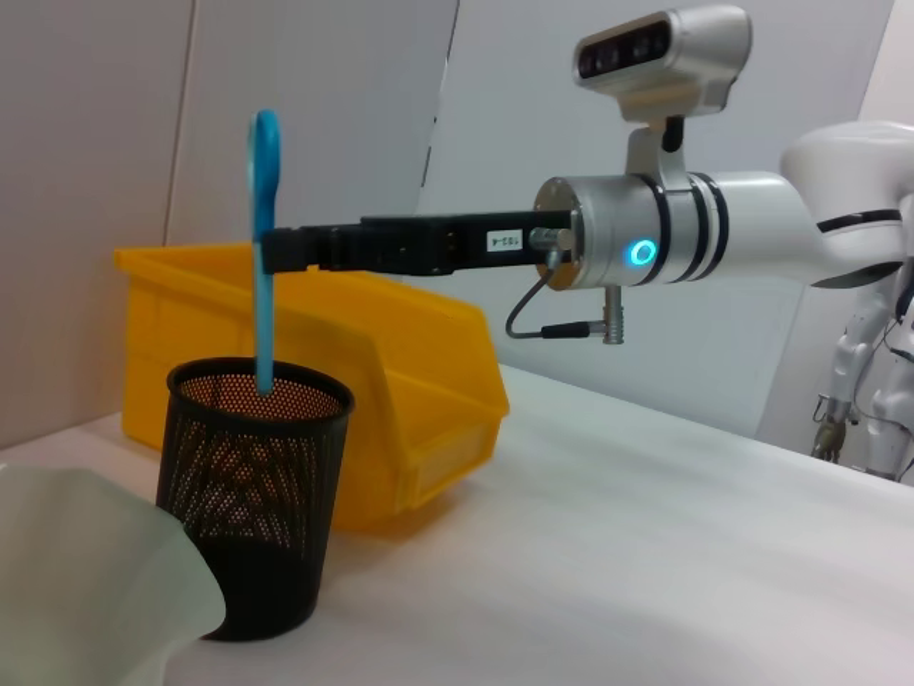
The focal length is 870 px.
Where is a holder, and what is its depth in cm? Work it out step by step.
Location: (256, 502)
Edge pixels: (236, 641), (260, 393)
Apparent size = √((260 − 236)² + (641 − 393)²) = 249 px
Physical size ≈ 11.4 cm
Depth = focal length × physical size ÷ apparent size = 870 × 11.4 ÷ 249 = 39.8 cm
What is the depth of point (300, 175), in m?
0.71
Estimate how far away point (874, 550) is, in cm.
62.8
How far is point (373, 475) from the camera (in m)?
0.47
